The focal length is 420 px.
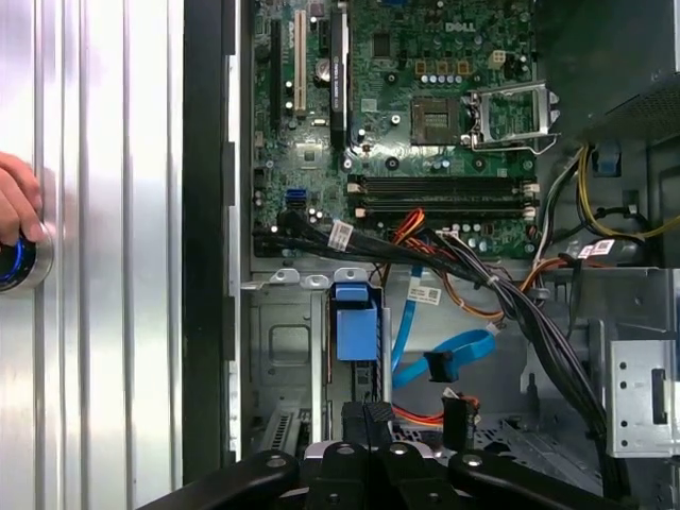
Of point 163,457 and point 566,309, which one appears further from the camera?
point 163,457

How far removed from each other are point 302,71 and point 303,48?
0.020 metres

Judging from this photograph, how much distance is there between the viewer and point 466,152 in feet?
1.196

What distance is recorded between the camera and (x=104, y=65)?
0.380 m

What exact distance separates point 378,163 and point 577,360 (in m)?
0.212

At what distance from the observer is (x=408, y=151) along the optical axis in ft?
1.193

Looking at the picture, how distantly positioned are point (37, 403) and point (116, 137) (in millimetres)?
249

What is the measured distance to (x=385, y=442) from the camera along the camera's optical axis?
13.3 cm

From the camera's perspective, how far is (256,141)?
0.358 metres

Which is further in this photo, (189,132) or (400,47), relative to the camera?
(400,47)

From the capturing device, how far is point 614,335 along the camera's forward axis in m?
0.264

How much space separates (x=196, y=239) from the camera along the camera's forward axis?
20.2 cm

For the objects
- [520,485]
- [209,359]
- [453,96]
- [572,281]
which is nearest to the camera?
[520,485]

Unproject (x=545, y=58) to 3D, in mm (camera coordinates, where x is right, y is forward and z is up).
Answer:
(178, 357, 172)

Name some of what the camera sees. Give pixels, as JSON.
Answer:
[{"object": "flat light-blue cable", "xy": [446, 356]}]

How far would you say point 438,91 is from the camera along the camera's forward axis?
36.5cm

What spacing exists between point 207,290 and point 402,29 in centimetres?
29.8

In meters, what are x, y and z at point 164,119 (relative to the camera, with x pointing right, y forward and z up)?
(-0.157, 0.380, 0.127)
